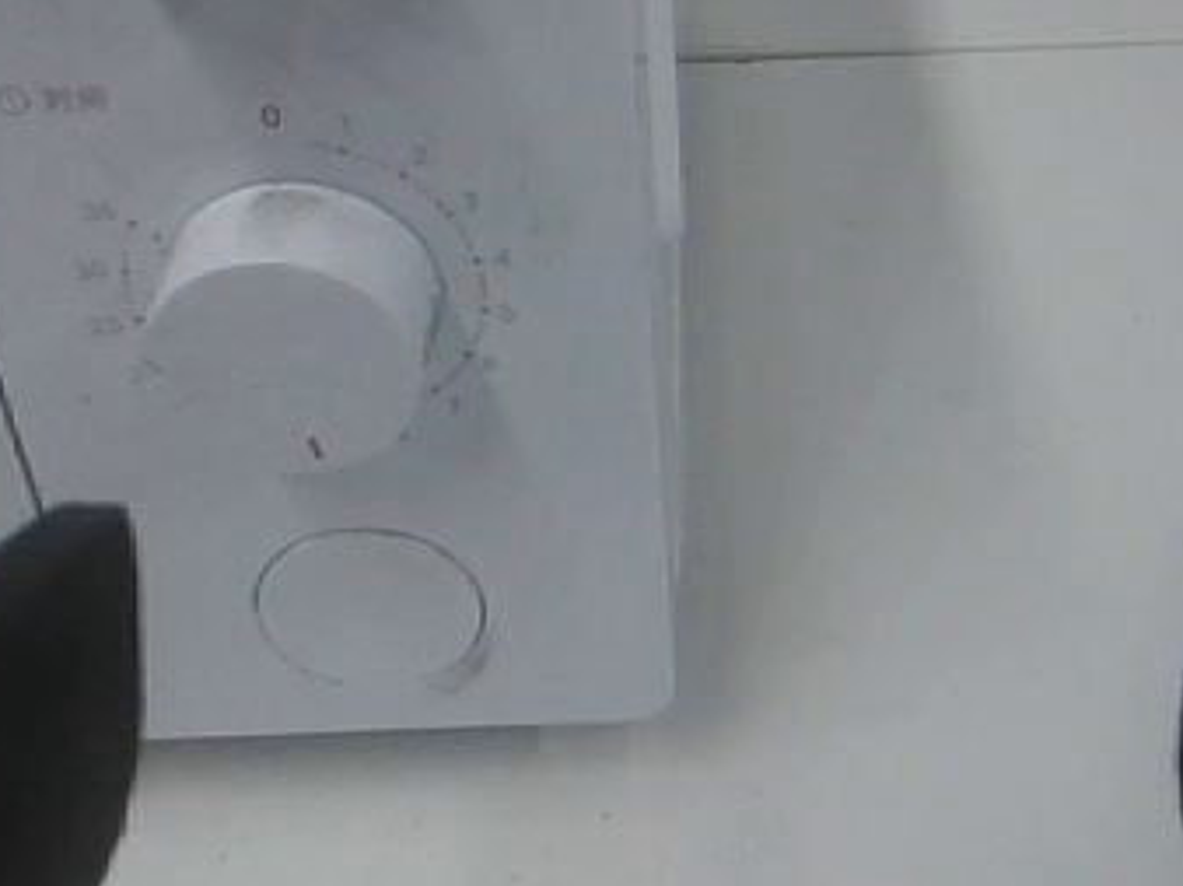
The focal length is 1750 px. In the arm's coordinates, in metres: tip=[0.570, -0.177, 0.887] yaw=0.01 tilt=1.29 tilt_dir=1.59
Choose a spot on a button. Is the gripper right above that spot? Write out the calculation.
Button: pixel (372, 611)
Where the gripper would land: below the picture
Error right in the picture ≈ -0.048 m
Error up in the picture ≈ 0.101 m
Picture right, in the arm's axes = (cos(yaw), sin(yaw)) = (cos(0.01), sin(0.01)) = (1.000, 0.010)
Picture up, in the arm's axes = (-sin(yaw), cos(yaw)) = (-0.010, 1.000)
Move = error right × picture right + error up × picture up = -0.048 × (1.000, 0.010) + 0.101 × (-0.010, 1.000) = (-0.049, 0.101) m
New position = tip + move = (0.570, -0.177) + (-0.049, 0.101) = (0.521, -0.076) m
Distance to move = √((-0.049)² + 0.101²) = 0.112 m
Lined up (within 0.02 m)? 0.112 ≥ 0.02, so no
